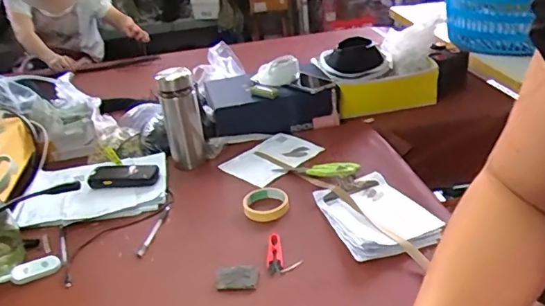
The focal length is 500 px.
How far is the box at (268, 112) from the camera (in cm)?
127.9
